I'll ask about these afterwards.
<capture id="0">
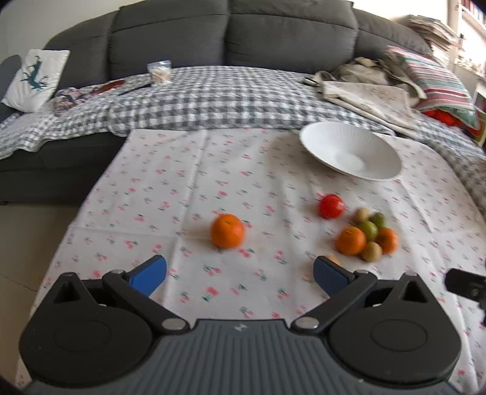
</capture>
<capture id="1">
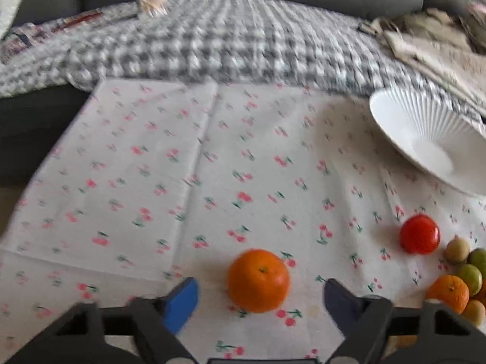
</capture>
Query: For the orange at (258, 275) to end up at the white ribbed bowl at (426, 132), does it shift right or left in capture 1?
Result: right
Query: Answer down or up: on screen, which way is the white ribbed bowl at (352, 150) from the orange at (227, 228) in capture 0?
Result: up
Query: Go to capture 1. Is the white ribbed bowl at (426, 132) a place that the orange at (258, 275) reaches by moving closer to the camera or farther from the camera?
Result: farther
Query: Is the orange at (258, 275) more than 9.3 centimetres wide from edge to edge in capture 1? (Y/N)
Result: N
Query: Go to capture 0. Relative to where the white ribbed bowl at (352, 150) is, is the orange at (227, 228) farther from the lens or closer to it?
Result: closer
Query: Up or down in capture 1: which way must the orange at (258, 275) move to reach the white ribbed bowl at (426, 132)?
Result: up
